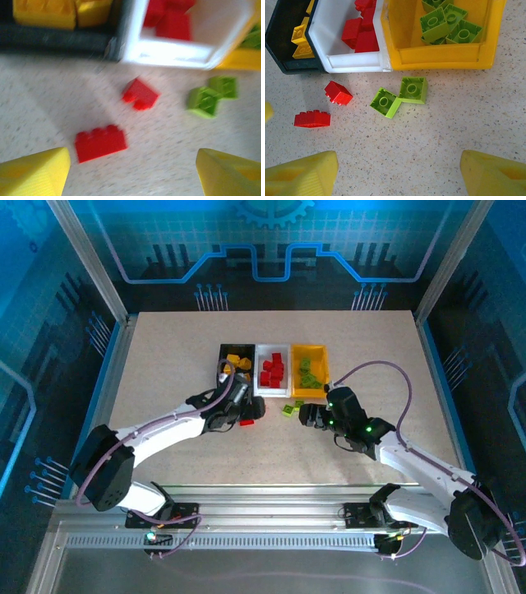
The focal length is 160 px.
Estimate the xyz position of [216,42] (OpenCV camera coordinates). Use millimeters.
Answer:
(100, -64, 182)

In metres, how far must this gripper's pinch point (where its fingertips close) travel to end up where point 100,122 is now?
0.093

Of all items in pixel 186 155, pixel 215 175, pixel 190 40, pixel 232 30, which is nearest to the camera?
pixel 215 175

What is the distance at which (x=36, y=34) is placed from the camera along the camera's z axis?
130 mm

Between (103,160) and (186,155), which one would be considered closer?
(103,160)

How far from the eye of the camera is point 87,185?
16.8cm

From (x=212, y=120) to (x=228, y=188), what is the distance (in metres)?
0.180

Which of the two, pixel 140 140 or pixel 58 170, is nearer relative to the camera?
pixel 58 170

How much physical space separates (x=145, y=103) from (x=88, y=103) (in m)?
0.064

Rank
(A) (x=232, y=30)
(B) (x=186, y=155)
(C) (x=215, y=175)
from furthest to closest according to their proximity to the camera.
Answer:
(B) (x=186, y=155), (A) (x=232, y=30), (C) (x=215, y=175)

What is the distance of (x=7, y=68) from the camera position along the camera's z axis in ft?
0.513

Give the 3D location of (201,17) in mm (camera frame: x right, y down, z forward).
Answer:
(93, -104, 204)

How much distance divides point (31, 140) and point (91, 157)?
6.6cm

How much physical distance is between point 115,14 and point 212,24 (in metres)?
0.122

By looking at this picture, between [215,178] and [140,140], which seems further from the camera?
[140,140]

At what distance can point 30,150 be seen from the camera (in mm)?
156

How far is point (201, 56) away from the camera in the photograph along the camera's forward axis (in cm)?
18.3

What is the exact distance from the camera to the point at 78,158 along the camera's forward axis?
0.140 meters

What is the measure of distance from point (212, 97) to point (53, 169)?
19.6 cm

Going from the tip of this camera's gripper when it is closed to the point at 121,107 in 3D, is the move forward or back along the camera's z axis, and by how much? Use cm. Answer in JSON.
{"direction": "forward", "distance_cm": 9.5}

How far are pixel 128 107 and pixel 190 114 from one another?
8.9 centimetres

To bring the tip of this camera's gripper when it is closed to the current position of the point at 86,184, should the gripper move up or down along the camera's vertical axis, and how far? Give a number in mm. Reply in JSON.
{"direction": "down", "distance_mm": 58}

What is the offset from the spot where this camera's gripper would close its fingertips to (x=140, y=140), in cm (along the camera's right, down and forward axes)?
(1.0, 1.7, 9.8)

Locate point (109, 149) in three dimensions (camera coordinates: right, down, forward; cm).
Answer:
(-2.0, 4.8, 14.9)

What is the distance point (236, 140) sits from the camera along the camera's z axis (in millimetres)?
237

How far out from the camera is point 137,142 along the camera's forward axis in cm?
19.0

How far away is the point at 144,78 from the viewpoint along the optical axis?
0.201 m
